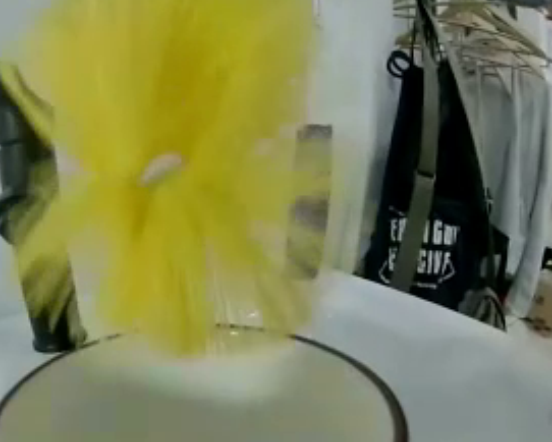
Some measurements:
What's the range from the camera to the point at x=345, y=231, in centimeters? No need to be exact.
59 cm
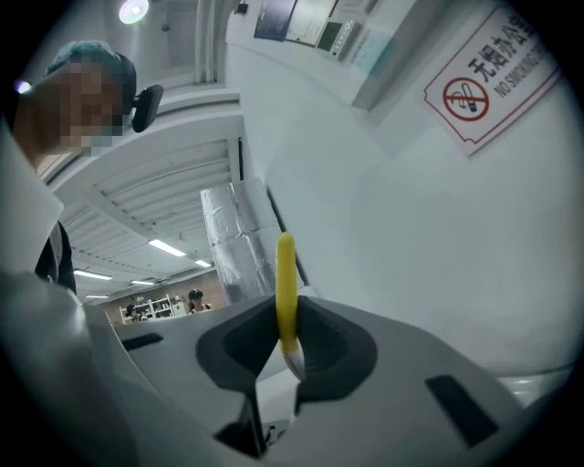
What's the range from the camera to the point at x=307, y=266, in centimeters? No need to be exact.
61 cm
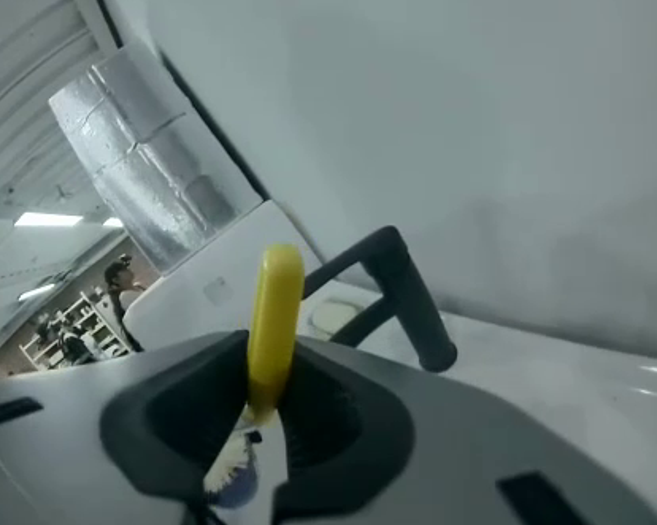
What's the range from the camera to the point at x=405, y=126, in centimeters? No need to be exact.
21 cm
